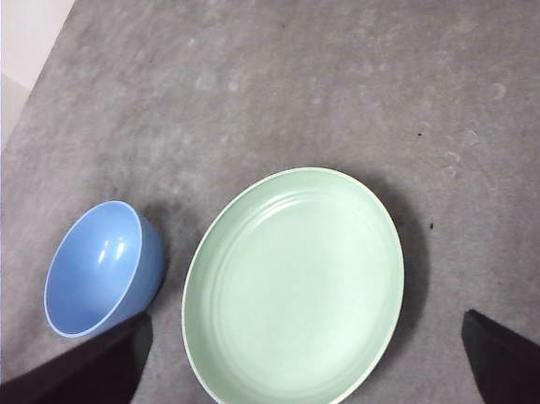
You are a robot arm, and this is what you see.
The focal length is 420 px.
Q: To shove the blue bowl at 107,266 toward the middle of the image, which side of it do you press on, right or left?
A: left
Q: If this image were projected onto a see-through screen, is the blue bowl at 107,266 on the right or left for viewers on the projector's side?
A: left
